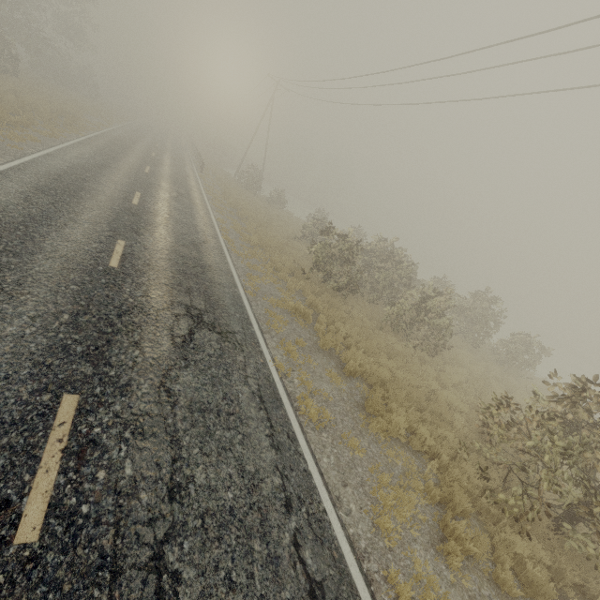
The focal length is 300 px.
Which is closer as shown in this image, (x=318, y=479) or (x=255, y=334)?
(x=318, y=479)

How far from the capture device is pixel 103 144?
18781mm

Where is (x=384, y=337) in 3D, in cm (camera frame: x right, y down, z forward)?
(343, 154, 1214)

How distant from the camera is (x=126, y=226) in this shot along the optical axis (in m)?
9.66

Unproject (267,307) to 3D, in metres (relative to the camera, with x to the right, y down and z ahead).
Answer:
(-1.10, 0.24, 10.22)

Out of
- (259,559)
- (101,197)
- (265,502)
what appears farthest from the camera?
(101,197)

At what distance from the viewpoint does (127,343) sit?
5.38 m

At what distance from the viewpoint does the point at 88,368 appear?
4547 mm

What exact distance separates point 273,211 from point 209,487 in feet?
92.8

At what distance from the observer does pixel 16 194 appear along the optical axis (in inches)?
324

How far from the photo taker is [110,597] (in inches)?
105

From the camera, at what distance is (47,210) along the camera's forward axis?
820cm

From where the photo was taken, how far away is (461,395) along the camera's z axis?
36.1ft

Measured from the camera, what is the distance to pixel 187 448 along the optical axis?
4.23m

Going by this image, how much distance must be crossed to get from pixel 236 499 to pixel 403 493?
3437 mm

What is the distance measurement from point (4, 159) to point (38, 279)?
819cm

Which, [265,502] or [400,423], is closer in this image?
[265,502]

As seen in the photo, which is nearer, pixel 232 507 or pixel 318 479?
pixel 232 507

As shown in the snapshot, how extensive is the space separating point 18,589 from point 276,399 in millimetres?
4105

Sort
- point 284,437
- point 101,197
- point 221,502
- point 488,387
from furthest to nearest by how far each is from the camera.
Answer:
point 488,387, point 101,197, point 284,437, point 221,502
